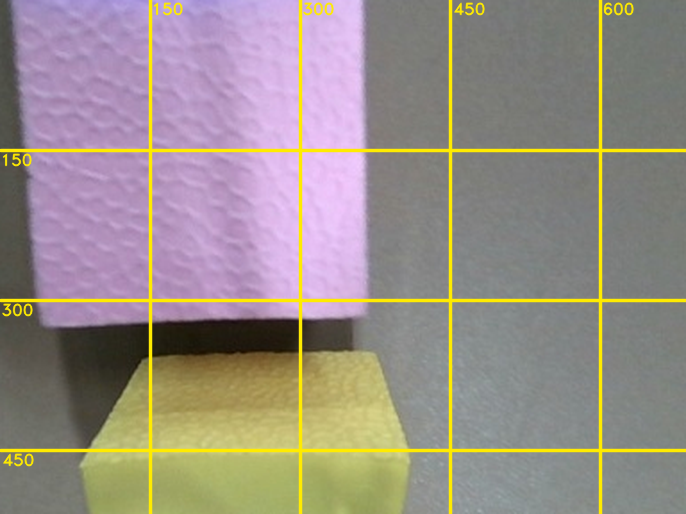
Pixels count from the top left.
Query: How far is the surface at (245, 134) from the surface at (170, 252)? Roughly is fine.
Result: 2 cm
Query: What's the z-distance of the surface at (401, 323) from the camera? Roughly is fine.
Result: 19 cm
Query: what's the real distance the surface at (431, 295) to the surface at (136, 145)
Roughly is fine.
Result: 10 cm
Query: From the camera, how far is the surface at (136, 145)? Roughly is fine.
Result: 11 cm
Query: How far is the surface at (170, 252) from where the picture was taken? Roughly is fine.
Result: 12 cm
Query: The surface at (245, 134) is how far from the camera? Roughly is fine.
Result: 11 cm
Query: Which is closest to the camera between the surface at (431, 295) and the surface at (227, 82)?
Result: the surface at (227, 82)
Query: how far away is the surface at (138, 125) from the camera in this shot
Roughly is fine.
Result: 11 cm
